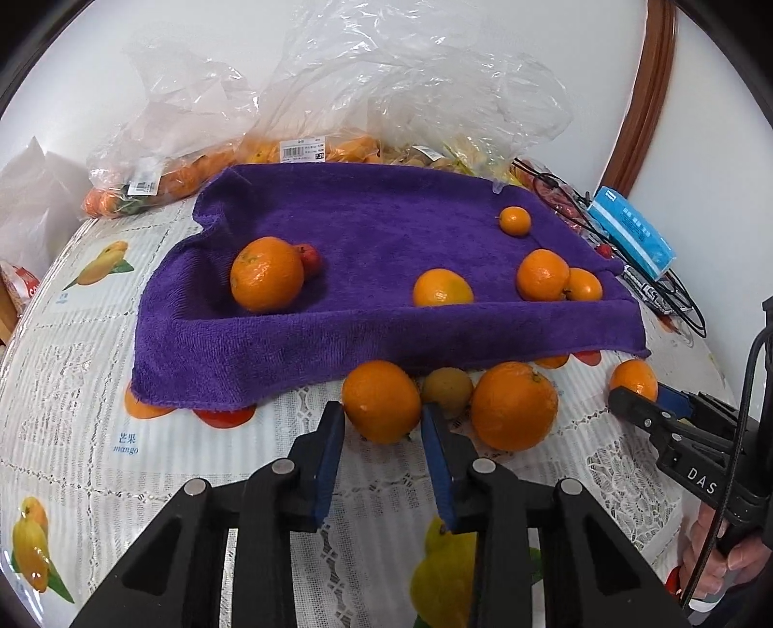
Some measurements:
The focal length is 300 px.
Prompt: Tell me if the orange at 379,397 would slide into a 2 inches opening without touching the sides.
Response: Yes.

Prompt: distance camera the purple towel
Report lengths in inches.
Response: 9.5

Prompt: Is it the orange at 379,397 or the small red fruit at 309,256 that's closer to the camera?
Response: orange

